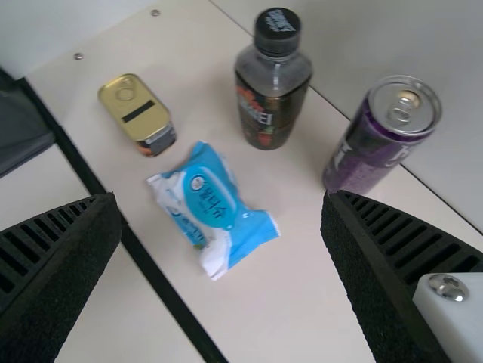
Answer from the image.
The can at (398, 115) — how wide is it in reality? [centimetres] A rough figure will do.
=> About 6 cm across.
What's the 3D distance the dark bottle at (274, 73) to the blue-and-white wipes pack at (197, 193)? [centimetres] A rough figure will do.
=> My estimate is 14 cm.
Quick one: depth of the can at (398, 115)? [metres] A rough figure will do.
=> 0.22 m from the camera.
